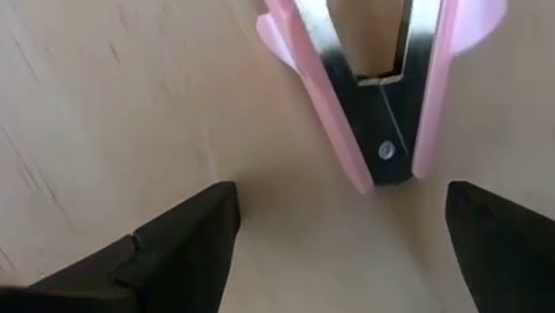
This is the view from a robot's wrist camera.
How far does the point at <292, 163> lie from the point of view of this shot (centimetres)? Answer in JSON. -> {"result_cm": 10.9}
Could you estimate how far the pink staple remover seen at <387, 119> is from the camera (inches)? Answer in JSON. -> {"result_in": 3.7}
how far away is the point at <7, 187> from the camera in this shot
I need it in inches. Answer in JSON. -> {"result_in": 4.1}
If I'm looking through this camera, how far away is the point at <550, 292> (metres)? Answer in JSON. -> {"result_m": 0.068}
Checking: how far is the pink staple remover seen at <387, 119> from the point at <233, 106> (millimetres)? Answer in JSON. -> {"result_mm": 37}
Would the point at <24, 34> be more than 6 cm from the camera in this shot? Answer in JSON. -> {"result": true}
